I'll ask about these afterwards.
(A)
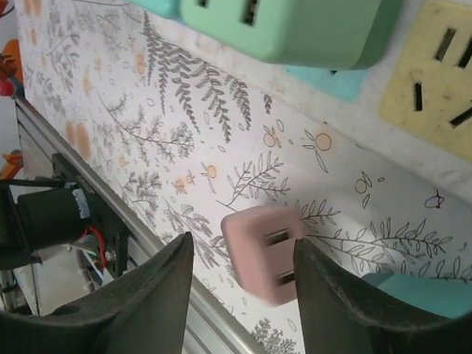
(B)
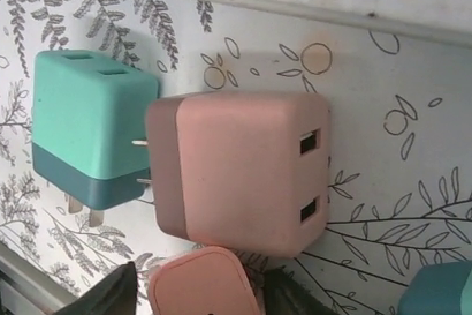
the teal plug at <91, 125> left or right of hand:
left
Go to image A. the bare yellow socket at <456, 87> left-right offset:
right by 5.6 centimeters
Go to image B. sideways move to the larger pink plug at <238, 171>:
right by 1.0 centimeters
